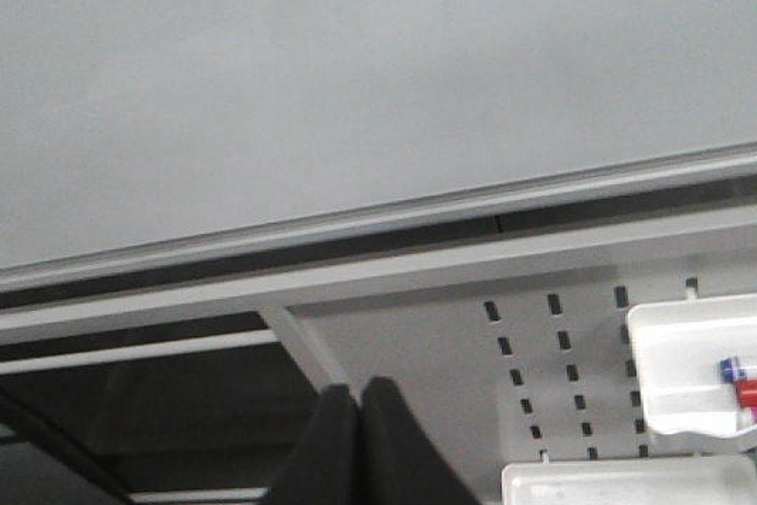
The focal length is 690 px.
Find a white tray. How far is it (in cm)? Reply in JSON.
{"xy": [682, 338], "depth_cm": 42.4}
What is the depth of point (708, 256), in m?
0.399
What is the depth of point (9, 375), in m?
0.600
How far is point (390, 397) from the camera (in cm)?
10.7
